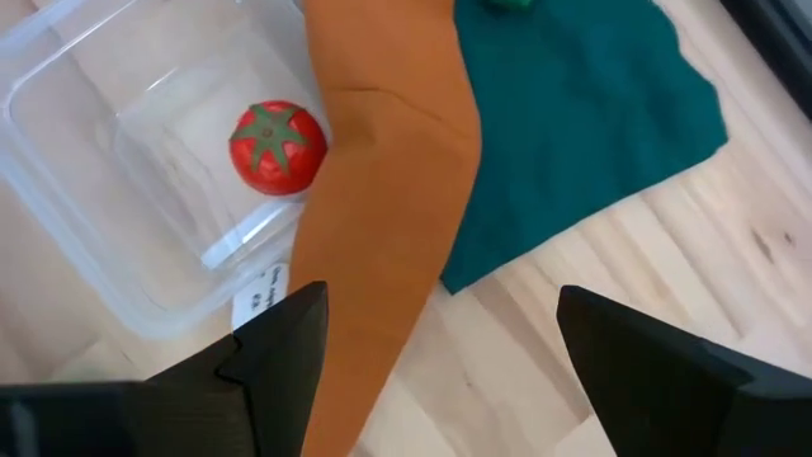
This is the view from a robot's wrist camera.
**Where would you grab the teal cloth seen at (584, 114), its left or right side, to pull it out toward the nearest side edge of the image?
a: right
b: left**
a

**If you covered the half of the photo that doesn't show the part of the teal cloth seen at (584, 114), which half would stay visible, right or left?
a: left
b: right**
b

